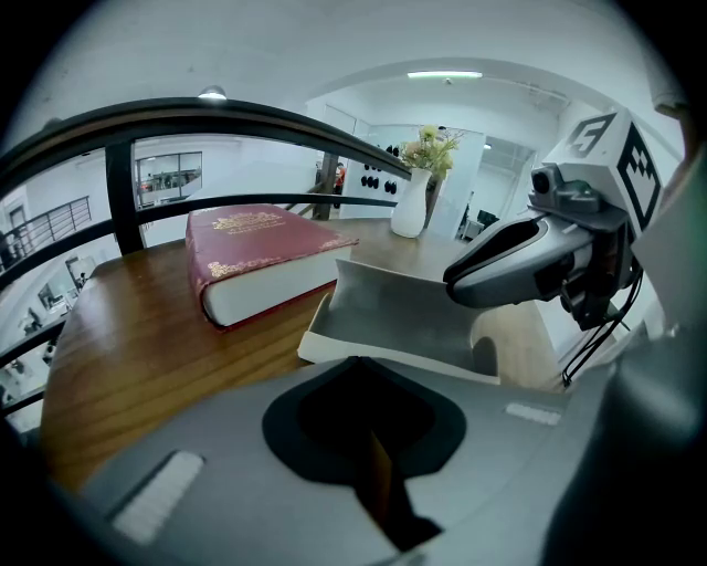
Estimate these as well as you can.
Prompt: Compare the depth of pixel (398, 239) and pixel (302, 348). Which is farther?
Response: Pixel (398, 239)

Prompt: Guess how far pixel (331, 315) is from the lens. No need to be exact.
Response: 138 millimeters

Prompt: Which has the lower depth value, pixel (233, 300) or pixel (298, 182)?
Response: Pixel (233, 300)

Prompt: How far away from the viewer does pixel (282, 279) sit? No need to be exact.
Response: 143 millimeters

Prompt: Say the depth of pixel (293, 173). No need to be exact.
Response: 1802 millimeters

